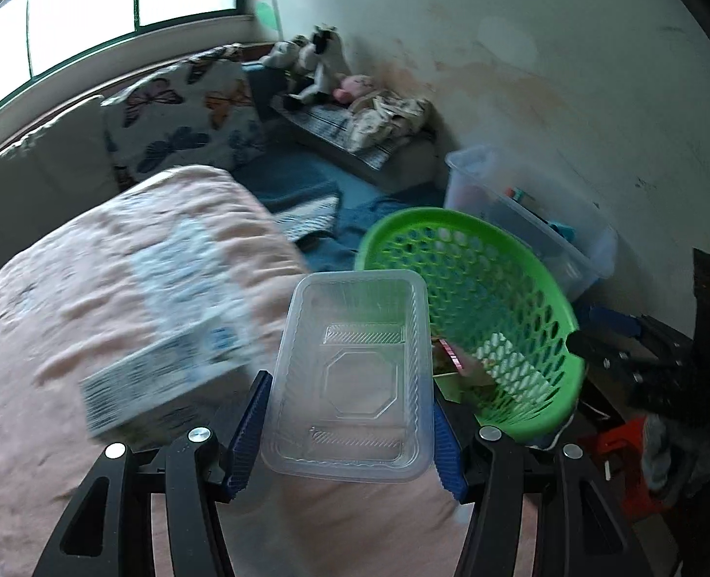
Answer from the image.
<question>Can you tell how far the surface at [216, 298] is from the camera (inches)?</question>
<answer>Somewhere near 9.8 in.</answer>
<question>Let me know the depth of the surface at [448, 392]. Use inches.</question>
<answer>14.0 in from the camera.</answer>
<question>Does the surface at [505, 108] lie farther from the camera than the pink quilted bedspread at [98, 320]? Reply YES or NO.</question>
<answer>YES</answer>
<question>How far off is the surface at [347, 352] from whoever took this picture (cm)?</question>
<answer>I'd estimate 13.7 cm.</answer>
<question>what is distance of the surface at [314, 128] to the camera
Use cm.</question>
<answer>100.8 cm.</answer>
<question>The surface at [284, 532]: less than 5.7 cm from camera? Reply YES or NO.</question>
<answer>NO</answer>
